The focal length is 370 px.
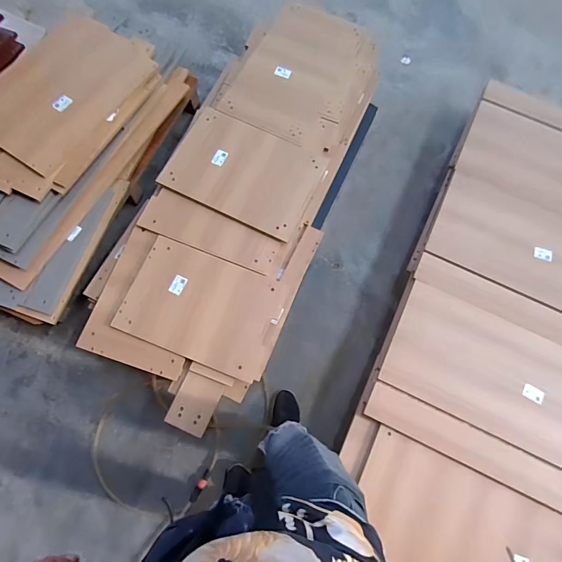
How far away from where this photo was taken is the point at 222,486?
1.204 metres

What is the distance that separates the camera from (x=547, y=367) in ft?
3.692

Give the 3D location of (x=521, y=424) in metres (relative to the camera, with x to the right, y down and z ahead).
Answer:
(0.713, 0.427, 1.095)

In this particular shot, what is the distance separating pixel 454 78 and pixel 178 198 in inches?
53.72

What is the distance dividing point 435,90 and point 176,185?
125.0 cm

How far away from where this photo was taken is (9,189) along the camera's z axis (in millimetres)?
1161

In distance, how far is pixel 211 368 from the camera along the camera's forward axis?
3.665ft

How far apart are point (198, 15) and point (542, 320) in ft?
6.353

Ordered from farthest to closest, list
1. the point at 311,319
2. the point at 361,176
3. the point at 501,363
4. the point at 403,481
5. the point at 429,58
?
the point at 429,58 → the point at 361,176 → the point at 311,319 → the point at 501,363 → the point at 403,481

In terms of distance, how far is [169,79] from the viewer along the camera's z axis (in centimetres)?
142.6

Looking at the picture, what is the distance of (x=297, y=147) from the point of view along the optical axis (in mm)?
1312

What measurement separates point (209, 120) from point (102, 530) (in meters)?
1.390

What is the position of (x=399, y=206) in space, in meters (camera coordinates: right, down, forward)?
(0.474, -0.297, 1.476)

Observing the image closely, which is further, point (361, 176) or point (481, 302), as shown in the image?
point (361, 176)

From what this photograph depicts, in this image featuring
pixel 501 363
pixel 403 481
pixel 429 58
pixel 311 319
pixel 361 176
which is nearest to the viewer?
pixel 403 481

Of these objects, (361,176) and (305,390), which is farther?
(361,176)

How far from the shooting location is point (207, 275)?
1.184 m

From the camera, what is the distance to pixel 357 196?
1.521 meters

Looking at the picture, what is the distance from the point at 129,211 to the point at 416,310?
1106mm

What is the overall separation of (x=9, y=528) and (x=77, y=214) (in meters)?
1.020

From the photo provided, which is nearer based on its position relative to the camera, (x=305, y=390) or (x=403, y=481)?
(x=403, y=481)

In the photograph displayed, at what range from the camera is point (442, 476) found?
1059 mm

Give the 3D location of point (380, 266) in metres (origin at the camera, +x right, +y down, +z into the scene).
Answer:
(0.381, -0.056, 1.417)
